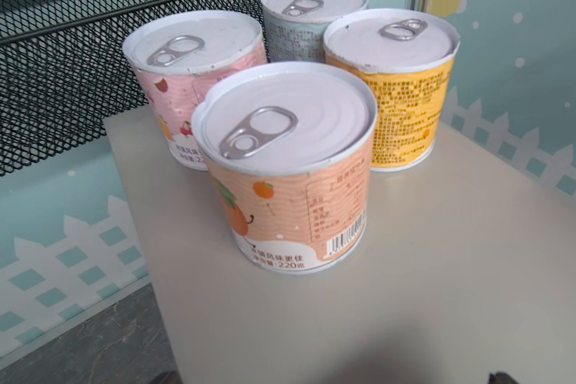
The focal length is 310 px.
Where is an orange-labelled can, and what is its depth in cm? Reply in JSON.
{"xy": [290, 167], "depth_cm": 10.4}
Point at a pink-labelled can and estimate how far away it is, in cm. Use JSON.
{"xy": [192, 73], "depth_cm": 15.1}
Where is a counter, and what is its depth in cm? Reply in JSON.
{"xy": [409, 308], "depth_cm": 13.7}
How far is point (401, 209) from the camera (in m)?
0.17
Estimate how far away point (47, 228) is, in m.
0.44
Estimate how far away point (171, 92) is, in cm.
15.8
